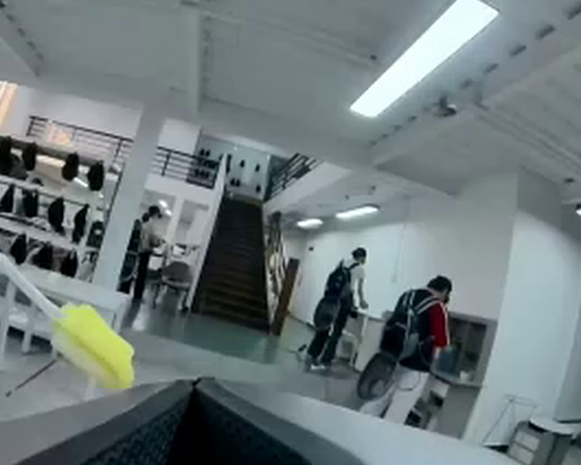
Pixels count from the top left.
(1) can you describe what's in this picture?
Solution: A tilted view of a white indoor workspace with a dark staircase, racks of dark items on the left, and several people standing at work surfaces, some wearing backpack-like gear.
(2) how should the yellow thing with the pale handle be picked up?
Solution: Grip it by the pale handle rather than the yellow end.
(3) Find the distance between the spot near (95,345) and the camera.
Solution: About 0.25 metres
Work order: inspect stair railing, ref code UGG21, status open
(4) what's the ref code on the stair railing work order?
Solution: UGG21
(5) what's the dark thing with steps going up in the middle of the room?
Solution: a staircase
